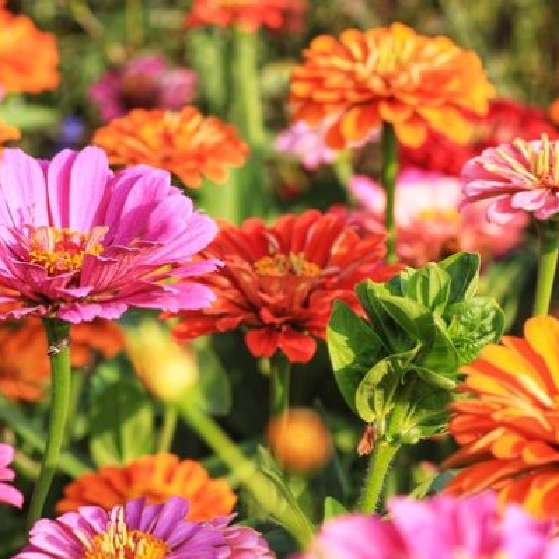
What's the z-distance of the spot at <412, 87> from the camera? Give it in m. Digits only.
0.73

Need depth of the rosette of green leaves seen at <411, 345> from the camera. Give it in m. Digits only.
0.59

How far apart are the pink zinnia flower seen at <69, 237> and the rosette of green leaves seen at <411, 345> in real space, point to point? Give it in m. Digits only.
0.10

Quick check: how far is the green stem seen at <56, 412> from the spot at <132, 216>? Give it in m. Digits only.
0.06

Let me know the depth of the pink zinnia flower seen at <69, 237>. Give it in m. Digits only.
0.61

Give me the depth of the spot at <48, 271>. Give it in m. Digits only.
0.58

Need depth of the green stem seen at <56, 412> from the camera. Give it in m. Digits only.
0.60

